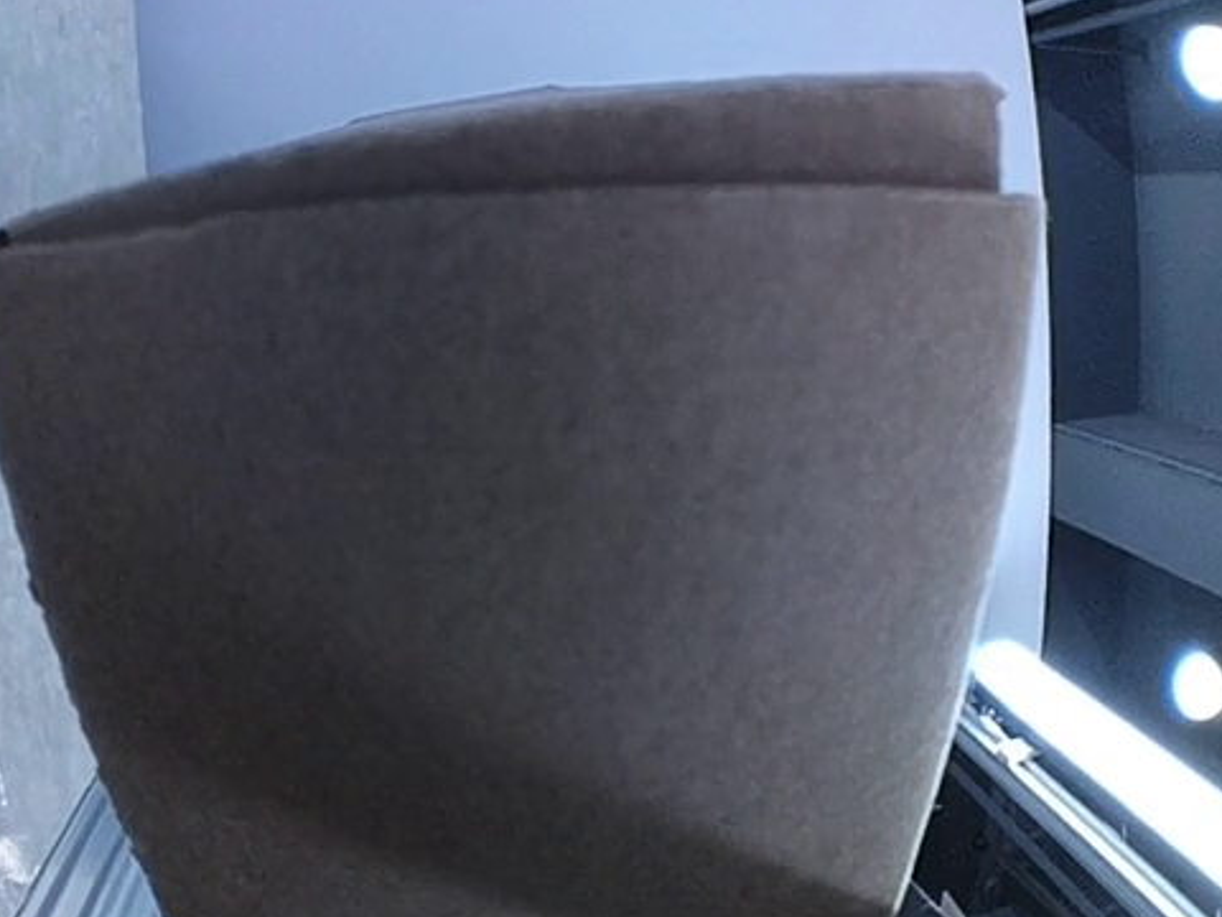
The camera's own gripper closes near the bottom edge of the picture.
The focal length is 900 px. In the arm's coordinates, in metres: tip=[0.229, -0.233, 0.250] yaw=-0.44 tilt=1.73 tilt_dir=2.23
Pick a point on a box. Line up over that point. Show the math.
Box: at (497, 561)
Spot straight below the gripper: left of the image
Gap right in the image ~ -0.013 m (as if seen from straight overhead; perspective puts the point's pixel right of the landing spot)
Gap up in the image ~ -0.057 m
Image right, in the arm's axes = (cos(yaw), sin(yaw)) = (cos(-0.44), sin(-0.44)) = (0.905, -0.426)
Image up, in the arm's axes = (-sin(yaw), cos(yaw)) = (0.426, 0.905)
Move = gap right * image right + gap up * image up = -0.013 * (0.905, -0.426) + (-0.057) * (0.426, 0.905) = (-0.036, -0.046) m
Goal = tip + move = (0.229, -0.233) + (-0.036, -0.046) = (0.193, -0.279) m
Length of the move = sqrt((-0.036)**2 + (-0.046)**2) = 0.058 m
Lined up to begin with (within 0.02 m)? 0.058 >= 0.02, so no
